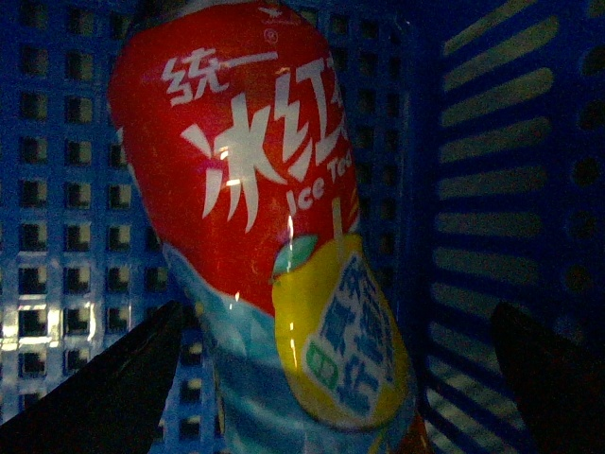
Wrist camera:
real distance the spot at pixel (160, 27) to the spot at pixel (590, 392) (millimeters) ... 117
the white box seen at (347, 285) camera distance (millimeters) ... not in view
the iced tea bottle seen at (255, 218) depth (millimeters) ... 88
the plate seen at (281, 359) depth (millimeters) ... no plate visible
distance from camera to the blue basket seen at (76, 189) (millimeters) ... 137
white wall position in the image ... not in this picture
the spot at pixel (578, 354) depth value (millimeters) ... 77
